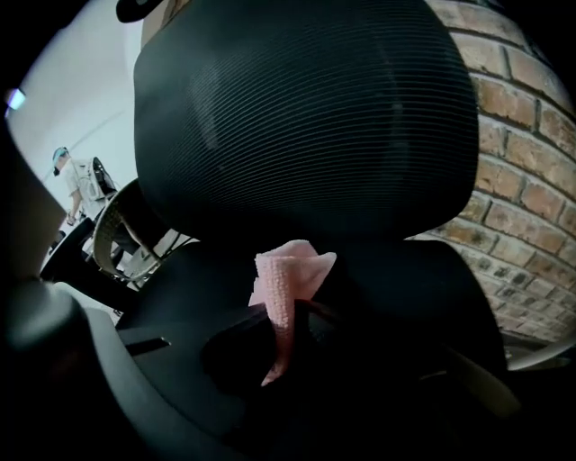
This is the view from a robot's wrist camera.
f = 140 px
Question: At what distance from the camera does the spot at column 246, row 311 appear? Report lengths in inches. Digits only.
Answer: 3.2

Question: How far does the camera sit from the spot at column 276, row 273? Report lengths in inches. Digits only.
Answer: 3.6

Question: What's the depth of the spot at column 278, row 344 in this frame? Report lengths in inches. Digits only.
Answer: 3.4

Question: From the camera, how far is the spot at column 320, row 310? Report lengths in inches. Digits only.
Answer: 3.1

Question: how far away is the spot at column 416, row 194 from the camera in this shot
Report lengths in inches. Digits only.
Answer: 3.2

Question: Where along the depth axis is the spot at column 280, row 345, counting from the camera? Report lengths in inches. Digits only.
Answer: 3.4

